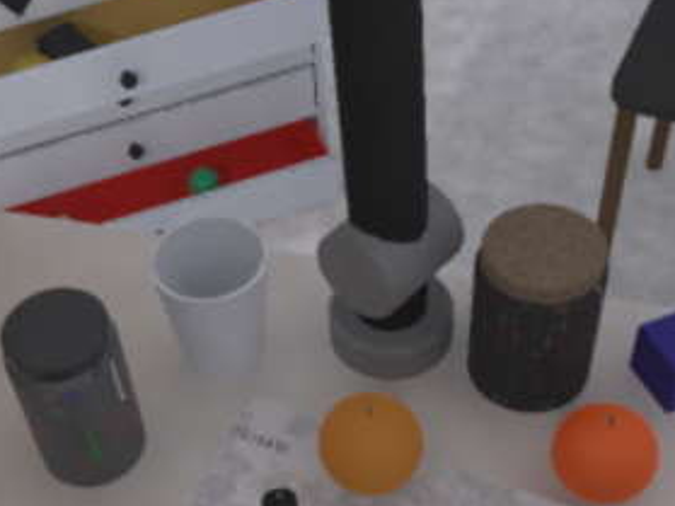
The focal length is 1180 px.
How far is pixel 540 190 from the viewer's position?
2.19 m

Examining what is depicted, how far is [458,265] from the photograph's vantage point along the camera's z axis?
207.6cm

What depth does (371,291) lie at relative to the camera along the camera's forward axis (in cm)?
77.9

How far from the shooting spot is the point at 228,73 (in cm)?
203.7

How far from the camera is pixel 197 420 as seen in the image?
2.696 feet

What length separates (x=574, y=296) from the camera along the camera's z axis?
2.411 ft
